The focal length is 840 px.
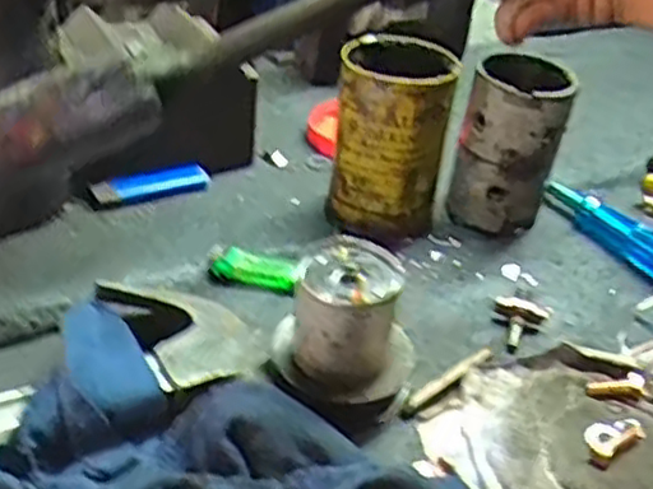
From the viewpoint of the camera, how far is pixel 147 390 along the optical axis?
407 millimetres

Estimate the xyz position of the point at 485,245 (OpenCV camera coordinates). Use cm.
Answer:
(10.8, 0.0, 57.2)

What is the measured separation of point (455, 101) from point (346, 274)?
183mm

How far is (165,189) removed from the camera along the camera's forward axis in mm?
587

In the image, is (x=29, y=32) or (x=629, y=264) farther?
(x=629, y=264)

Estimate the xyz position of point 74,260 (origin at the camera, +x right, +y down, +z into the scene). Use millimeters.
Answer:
(-154, 10, 513)

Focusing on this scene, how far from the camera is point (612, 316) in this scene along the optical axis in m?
0.519

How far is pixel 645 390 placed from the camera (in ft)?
1.463

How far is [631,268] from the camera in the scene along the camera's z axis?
0.554 metres

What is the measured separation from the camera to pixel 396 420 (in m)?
0.437

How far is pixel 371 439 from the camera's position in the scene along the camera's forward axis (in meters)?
0.424

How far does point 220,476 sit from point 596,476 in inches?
6.91

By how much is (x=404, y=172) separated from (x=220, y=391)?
0.204 meters

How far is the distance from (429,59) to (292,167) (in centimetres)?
15.0

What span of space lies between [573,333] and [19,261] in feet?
1.108

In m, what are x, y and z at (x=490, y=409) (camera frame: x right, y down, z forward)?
(0.085, 0.086, 0.437)

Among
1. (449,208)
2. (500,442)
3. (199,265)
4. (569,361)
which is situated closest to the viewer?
(500,442)

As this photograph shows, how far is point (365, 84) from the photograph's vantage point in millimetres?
509

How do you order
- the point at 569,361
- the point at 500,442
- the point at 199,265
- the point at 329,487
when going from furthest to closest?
the point at 199,265 > the point at 569,361 > the point at 500,442 > the point at 329,487

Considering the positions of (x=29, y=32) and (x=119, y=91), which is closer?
(x=119, y=91)

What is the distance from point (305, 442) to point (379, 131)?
0.214 m

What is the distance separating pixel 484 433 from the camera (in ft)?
1.382
